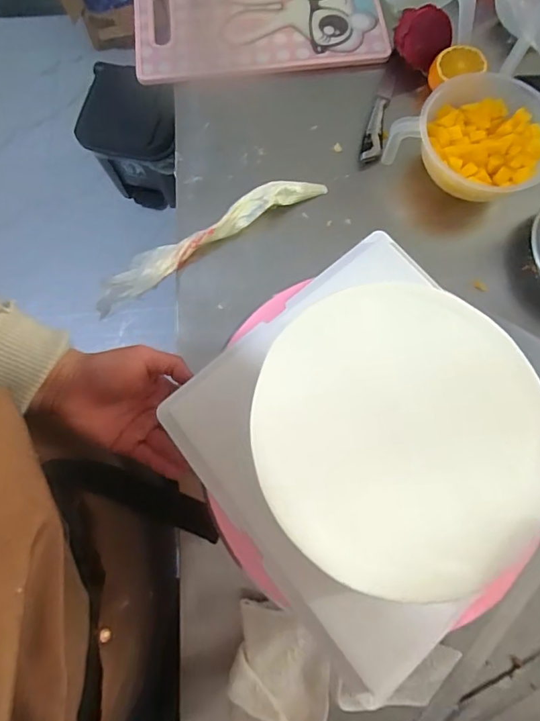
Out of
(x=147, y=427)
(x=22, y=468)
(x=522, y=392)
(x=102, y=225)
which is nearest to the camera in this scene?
(x=22, y=468)

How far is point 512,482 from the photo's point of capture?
35.1 centimetres

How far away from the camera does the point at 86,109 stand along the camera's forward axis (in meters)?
1.066

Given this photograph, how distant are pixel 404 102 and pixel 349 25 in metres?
0.137

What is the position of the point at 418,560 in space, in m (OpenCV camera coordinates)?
(0.092, 0.118, 0.347)

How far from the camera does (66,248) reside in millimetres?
1490

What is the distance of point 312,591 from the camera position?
426 mm

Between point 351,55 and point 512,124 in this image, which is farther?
point 351,55

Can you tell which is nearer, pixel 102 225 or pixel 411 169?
pixel 411 169

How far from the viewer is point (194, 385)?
0.452 metres

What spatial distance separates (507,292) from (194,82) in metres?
0.521

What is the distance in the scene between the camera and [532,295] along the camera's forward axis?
681 millimetres

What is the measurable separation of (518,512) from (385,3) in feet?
2.222

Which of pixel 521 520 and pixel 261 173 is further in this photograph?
pixel 261 173

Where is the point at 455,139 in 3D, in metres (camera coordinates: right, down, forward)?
(0.218, -0.262, 0.557)

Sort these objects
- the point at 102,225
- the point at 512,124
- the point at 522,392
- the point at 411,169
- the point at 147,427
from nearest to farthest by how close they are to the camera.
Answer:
the point at 522,392, the point at 147,427, the point at 512,124, the point at 411,169, the point at 102,225

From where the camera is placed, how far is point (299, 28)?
64.0 centimetres

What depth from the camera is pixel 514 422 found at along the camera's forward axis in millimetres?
358

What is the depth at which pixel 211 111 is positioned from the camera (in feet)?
2.058

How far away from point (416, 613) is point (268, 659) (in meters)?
0.170

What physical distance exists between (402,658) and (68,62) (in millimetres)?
1687

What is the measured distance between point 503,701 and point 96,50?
1.718 meters

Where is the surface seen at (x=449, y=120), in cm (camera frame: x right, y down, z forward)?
(21.5, -29.0, 56.2)
